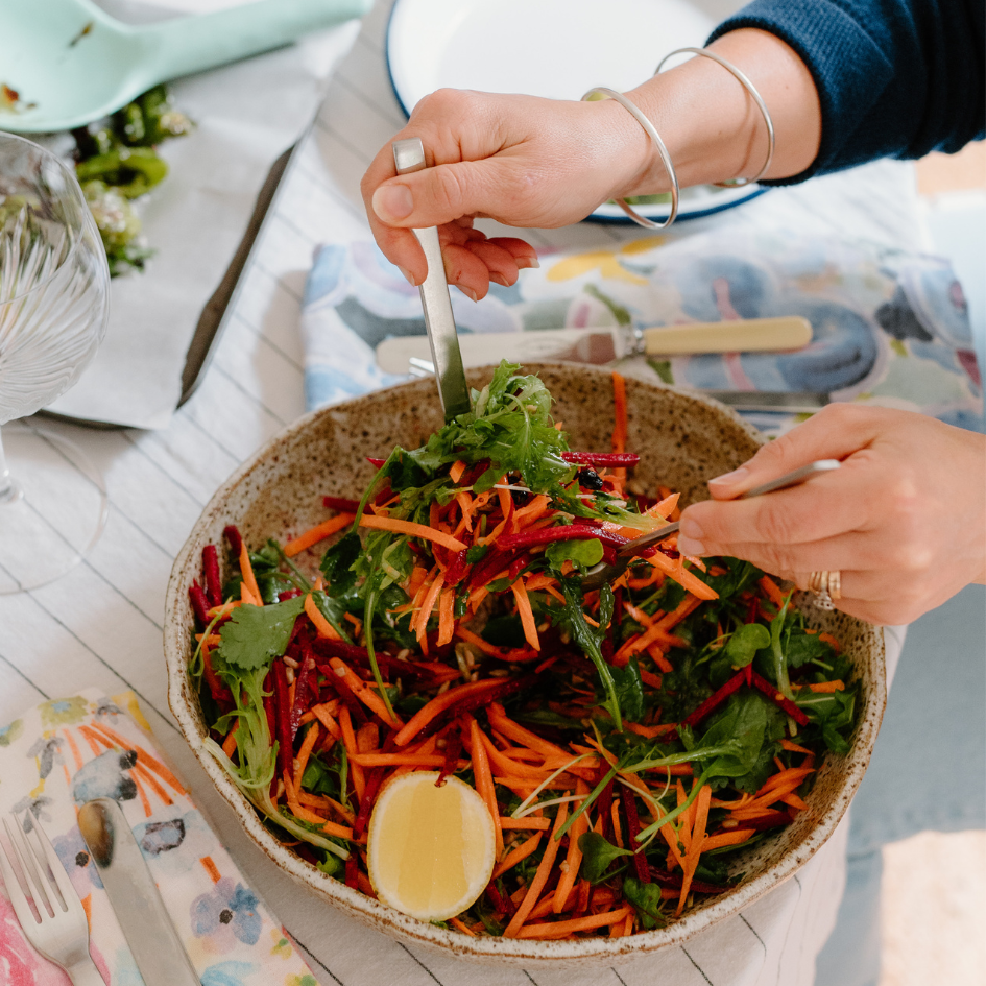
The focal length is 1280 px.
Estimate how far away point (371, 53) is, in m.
0.752
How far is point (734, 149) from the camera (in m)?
0.614
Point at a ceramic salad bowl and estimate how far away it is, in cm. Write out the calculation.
Pixel: (587, 423)
Edge pixels: (238, 470), (848, 803)
Apparent size = √((848 − 238)² + (803 − 470)²) = 695 px
Real size ≈ 29.8 cm
Depth = focal length × real size / apparent size = 1280 × 29.8 / 695 = 54.9 cm
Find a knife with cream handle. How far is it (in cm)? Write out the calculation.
Pixel: (608, 343)
Edge pixels: (377, 353), (809, 331)
Apparent size = √((809 − 377)² + (353 − 331)²) = 433 px
Real size ≈ 21.2 cm
Depth = focal length × real size / apparent size = 1280 × 21.2 / 433 = 62.7 cm
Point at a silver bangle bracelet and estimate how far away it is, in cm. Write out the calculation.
Pixel: (659, 152)
Edge pixels: (614, 89), (667, 227)
Apparent size = √((667 − 614)² + (227 − 89)²) = 148 px
Real size ≈ 6.4 cm
Depth = focal length × real size / apparent size = 1280 × 6.4 / 148 = 55.4 cm
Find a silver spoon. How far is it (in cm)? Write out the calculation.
Pixel: (437, 299)
Edge pixels: (408, 141), (454, 416)
Apparent size = √((454 − 408)² + (416 − 141)²) = 279 px
Real size ≈ 11.0 cm
Depth = focal length × real size / apparent size = 1280 × 11.0 / 279 = 50.5 cm
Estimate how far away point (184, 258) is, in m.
0.656
